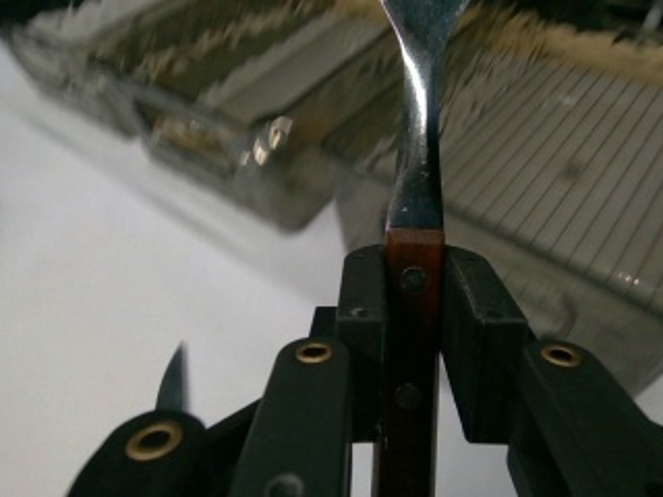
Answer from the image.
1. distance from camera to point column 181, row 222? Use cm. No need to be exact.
It's 29cm away.
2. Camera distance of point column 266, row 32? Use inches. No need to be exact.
Around 16in.
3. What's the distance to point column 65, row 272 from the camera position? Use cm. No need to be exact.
Somewhere near 28cm.
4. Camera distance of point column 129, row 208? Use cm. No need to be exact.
Estimated at 31cm.
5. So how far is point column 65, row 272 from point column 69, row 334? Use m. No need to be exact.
I'd say 0.05m.
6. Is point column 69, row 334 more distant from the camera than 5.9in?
yep
